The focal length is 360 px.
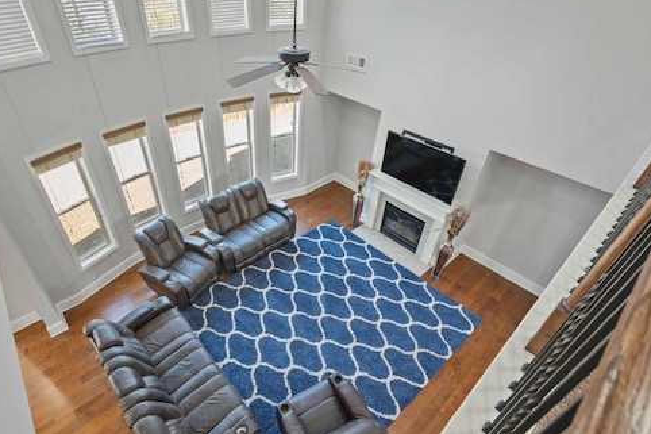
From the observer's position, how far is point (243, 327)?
489cm

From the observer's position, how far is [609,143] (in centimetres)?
430

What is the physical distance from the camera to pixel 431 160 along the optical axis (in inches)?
227

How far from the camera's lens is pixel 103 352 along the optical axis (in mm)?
3406

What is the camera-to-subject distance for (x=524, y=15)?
4.31 meters

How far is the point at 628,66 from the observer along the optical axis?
3936mm

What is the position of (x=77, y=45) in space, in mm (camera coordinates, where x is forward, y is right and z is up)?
(3816, -2838, 1960)

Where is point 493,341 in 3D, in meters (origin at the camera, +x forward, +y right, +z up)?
(5.23, 2.23, -1.67)

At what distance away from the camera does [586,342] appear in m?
0.84

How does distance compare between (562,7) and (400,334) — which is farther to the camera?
(400,334)

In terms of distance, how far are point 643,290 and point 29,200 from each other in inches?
207

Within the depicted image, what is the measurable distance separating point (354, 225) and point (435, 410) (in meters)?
3.35

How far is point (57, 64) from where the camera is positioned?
146 inches

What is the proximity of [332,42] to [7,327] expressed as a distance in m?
5.86

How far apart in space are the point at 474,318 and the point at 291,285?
2.68 meters

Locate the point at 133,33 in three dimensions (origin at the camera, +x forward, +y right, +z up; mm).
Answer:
(4222, -2402, 2284)

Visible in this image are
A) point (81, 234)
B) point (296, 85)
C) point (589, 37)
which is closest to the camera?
point (296, 85)

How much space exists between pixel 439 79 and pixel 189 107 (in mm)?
3613

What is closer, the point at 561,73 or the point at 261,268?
the point at 561,73

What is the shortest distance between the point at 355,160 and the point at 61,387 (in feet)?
20.2

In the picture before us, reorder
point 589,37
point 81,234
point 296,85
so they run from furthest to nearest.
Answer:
1. point 81,234
2. point 589,37
3. point 296,85

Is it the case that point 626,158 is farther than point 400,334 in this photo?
No

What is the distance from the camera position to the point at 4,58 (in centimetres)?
331
